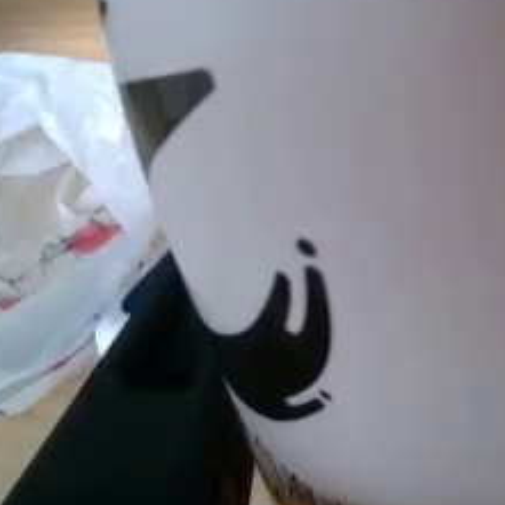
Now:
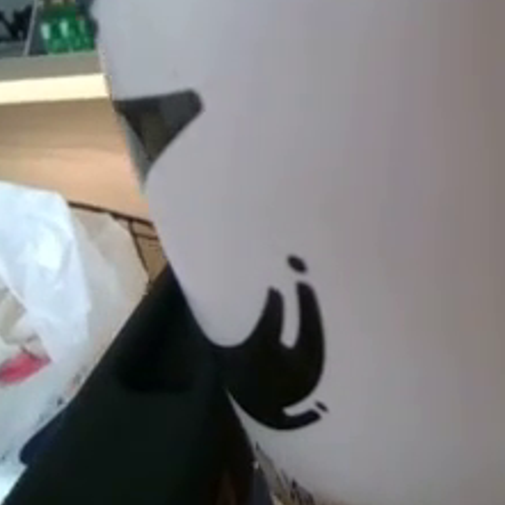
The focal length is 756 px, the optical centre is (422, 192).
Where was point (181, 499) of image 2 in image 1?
on the gripper
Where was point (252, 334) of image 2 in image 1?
on the gripper
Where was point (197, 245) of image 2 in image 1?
on the gripper
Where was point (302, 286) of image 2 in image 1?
on the gripper
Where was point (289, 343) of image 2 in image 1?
on the gripper
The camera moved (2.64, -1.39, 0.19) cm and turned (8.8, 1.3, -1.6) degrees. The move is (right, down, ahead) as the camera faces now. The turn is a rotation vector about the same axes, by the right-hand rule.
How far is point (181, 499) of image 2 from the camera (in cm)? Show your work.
Same point in image 1: it moves with the camera, so can't triangulate
Estimated depth ≈ 6.9 cm
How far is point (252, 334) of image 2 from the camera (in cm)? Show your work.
Same point in image 1: it moves with the camera, so can't triangulate
Estimated depth ≈ 6.7 cm
